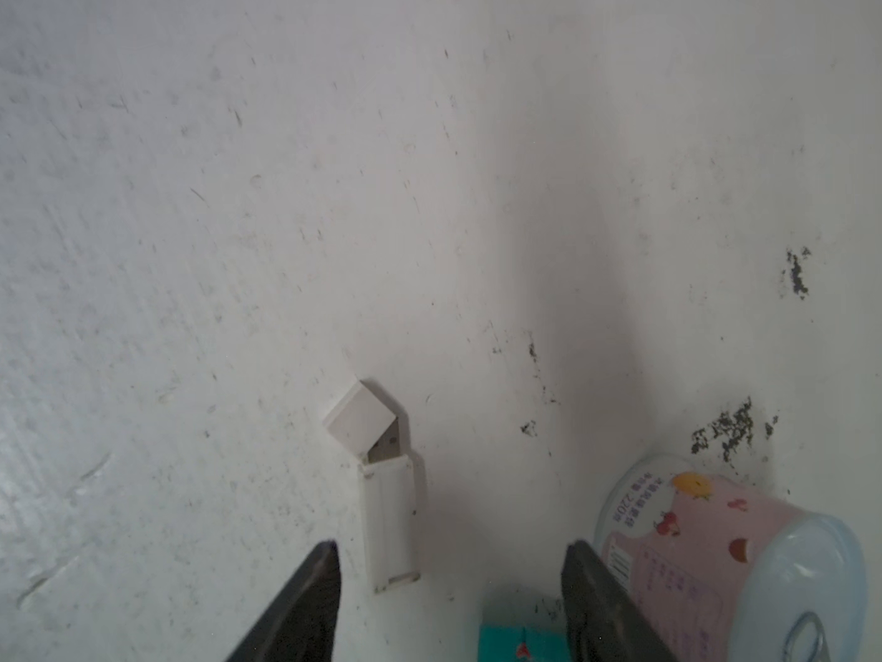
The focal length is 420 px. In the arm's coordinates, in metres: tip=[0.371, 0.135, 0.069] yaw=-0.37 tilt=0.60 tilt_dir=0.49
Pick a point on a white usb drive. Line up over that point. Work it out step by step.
White usb drive: at (388, 524)
Where the gripper would land: (395, 487)
Error right in the picture ≈ -0.002 m
Error up in the picture ≈ -0.012 m
Picture right, in the arm's axes = (cos(yaw), sin(yaw)) = (cos(-0.37), sin(-0.37)) = (0.932, -0.362)
Picture up, in the arm's axes = (-sin(yaw), cos(yaw)) = (0.362, 0.932)
Move = error right × picture right + error up × picture up = -0.002 × (0.932, -0.362) + (-0.012) × (0.362, 0.932) = (-0.006, -0.010) m
Goal = tip + move = (0.371, 0.135) + (-0.006, -0.010) = (0.365, 0.125) m
Distance to move = √((-0.006)² + (-0.010)²) = 0.012 m
Lined up before the move (within 0.02 m)? 0.012 < 0.02, so yes
